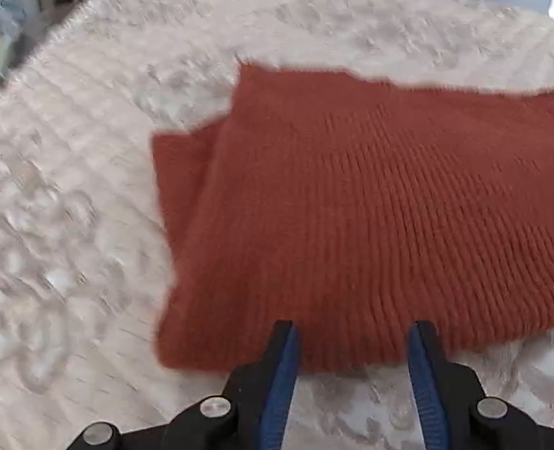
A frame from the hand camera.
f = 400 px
(1) point x=237, y=33 vs the bench seen at x=31, y=234, which is further away
Answer in a sentence.
Solution: For point x=237, y=33 versus the bench seen at x=31, y=234, the deeper object is point x=237, y=33.
(2) Camera-to-point x=14, y=284 range? A rough figure will do. Answer in a sentence.
Solution: Point x=14, y=284 lies at roughly 17 centimeters from the camera.
(3) Estimate how far from the lens point x=270, y=88 is. A rough figure will do. Answer in a sentence.
Solution: Point x=270, y=88 appears at a camera distance of 24 centimeters.
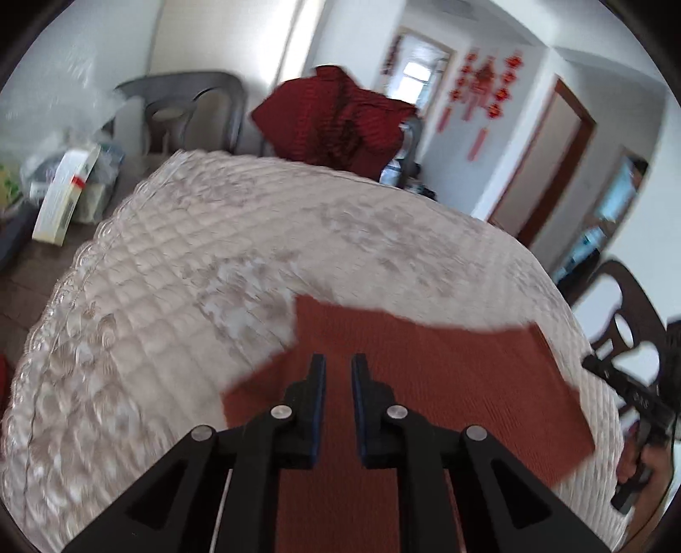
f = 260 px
(4) the quilted cream tablecloth seen at x=191, y=297 vs the dark red striped cloth seen at x=336, y=123, which is further away
Answer in a sentence.
Solution: For the quilted cream tablecloth seen at x=191, y=297 versus the dark red striped cloth seen at x=336, y=123, the deeper object is the dark red striped cloth.
(5) Camera-to-rust-red ribbed garment seen at x=447, y=383 range? A rough figure will do. Answer in a sentence.
Solution: The rust-red ribbed garment seen at x=447, y=383 lies at roughly 17 centimeters from the camera.
(6) Estimate how far from the lens point x=404, y=74 is. A rough figure will do. Answer in a sentence.
Solution: Point x=404, y=74 appears at a camera distance of 238 centimeters.
